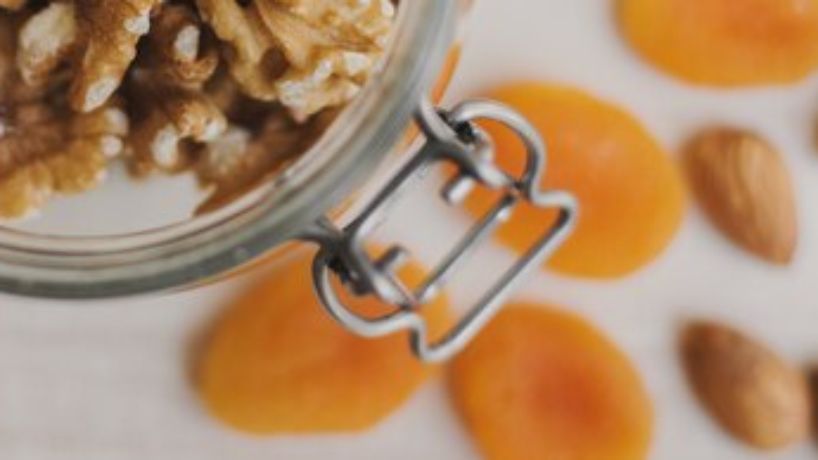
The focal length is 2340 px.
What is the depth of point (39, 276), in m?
0.30
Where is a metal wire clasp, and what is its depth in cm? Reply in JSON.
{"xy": [463, 179], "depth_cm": 30.4}
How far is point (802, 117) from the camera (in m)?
0.38
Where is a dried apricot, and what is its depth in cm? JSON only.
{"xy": [304, 361], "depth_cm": 37.3}
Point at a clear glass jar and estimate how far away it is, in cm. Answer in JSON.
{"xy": [171, 224], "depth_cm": 31.3}
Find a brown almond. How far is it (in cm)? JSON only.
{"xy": [748, 387], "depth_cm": 37.2}
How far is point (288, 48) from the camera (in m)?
0.30
